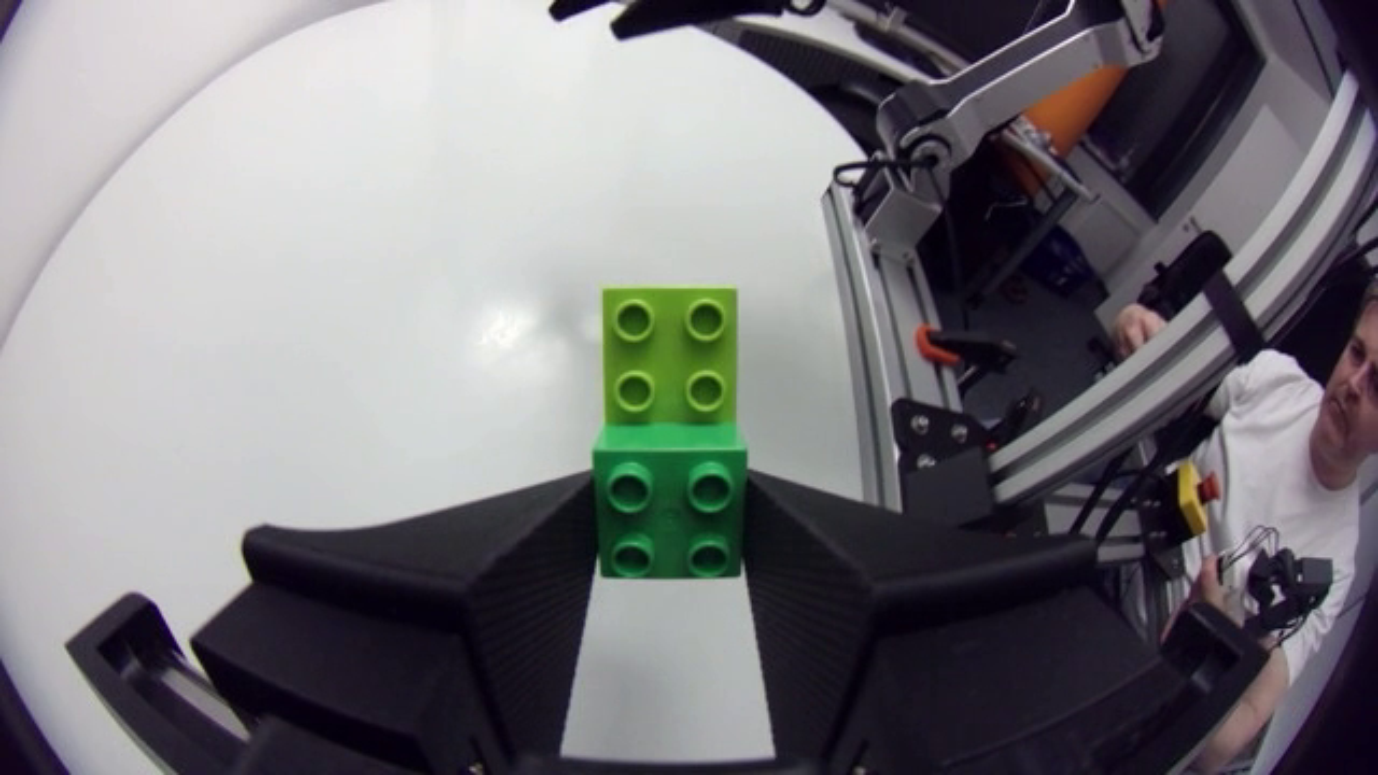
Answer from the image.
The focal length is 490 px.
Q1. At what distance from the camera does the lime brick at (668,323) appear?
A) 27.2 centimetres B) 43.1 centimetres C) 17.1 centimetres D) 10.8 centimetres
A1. D

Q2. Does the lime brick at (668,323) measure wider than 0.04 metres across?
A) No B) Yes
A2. A

